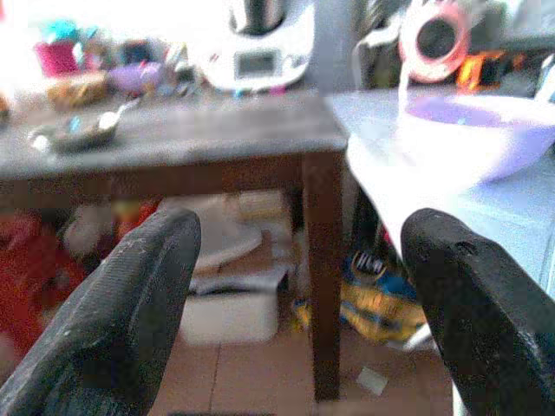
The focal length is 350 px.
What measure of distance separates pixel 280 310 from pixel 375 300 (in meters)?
0.287

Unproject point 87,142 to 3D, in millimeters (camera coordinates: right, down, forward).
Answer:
(-306, -101, 553)

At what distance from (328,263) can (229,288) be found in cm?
39.1

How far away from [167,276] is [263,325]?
100.7 cm

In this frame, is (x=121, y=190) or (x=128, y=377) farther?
(x=121, y=190)

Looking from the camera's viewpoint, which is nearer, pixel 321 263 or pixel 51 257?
pixel 321 263

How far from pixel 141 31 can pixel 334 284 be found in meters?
0.931

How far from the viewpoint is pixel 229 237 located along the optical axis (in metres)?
1.046

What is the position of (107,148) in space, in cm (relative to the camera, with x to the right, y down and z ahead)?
(-28.0, -9.4, 56.7)

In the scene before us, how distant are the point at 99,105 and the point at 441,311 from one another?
3.234ft

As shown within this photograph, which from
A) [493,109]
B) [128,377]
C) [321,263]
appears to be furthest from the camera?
[321,263]

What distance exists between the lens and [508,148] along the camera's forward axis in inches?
11.40

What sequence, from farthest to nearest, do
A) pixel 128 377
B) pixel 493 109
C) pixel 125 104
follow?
pixel 125 104 > pixel 493 109 > pixel 128 377

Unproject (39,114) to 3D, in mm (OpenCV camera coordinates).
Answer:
(-554, -210, 804)

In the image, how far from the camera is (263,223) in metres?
1.112

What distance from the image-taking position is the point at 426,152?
0.334 m

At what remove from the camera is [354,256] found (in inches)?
40.54

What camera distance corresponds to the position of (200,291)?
0.949 metres

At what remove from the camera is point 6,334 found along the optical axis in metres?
0.811

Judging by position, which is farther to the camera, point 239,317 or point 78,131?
point 239,317

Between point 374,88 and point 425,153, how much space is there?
79.8 centimetres

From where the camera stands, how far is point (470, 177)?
0.325 metres

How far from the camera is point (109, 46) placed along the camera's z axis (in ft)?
3.455
